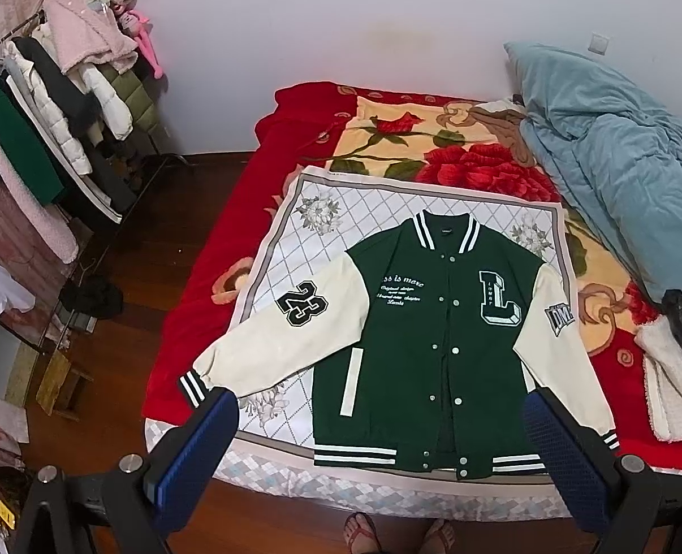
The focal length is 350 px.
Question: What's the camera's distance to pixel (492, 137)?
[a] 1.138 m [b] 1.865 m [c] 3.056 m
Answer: a

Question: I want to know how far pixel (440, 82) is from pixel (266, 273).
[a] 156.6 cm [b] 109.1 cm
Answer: b

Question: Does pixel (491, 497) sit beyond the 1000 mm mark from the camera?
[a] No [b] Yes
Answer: a

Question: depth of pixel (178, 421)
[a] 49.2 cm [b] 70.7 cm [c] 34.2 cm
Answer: b

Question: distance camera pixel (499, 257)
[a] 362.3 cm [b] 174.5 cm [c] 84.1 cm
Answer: c

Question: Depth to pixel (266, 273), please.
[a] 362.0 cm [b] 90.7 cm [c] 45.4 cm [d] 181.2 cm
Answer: b

